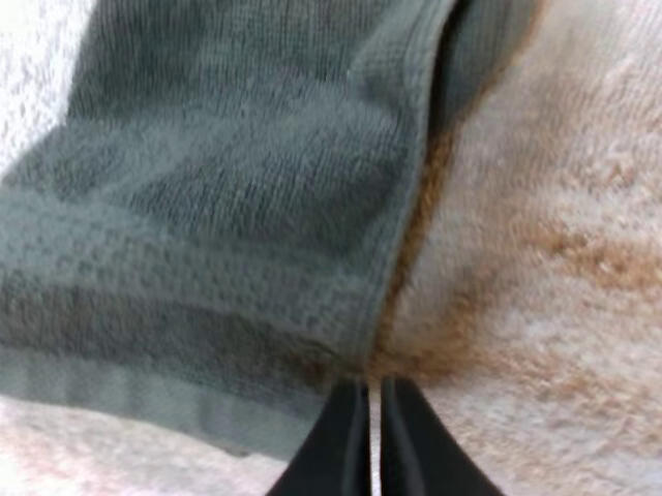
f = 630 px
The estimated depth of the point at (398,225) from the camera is 15 centimeters.
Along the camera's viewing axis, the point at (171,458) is 18 centimeters out.
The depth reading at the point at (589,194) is 18 centimeters.
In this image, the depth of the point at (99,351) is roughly 16 centimeters.
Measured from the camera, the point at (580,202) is 18 centimeters away.
